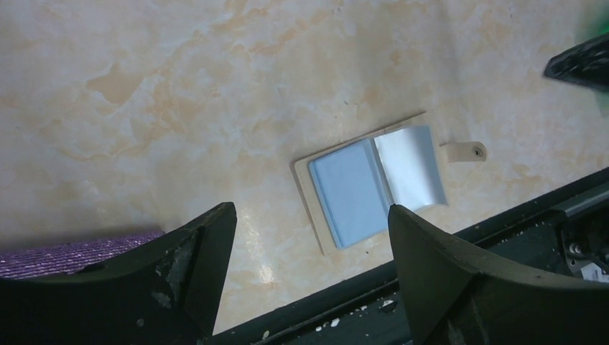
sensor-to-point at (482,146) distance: 12.0 inches.
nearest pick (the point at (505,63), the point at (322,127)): The point at (322,127).
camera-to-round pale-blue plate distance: Not in this picture.
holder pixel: (348,192)
